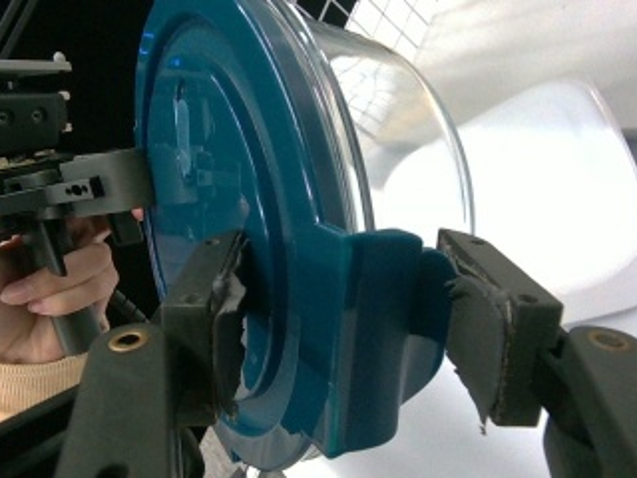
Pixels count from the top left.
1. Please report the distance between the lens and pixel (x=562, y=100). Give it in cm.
21.3 cm
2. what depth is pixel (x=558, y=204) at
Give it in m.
0.194 m
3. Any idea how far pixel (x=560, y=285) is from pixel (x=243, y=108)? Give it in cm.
15.3 cm
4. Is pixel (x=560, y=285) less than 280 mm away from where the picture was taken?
Yes
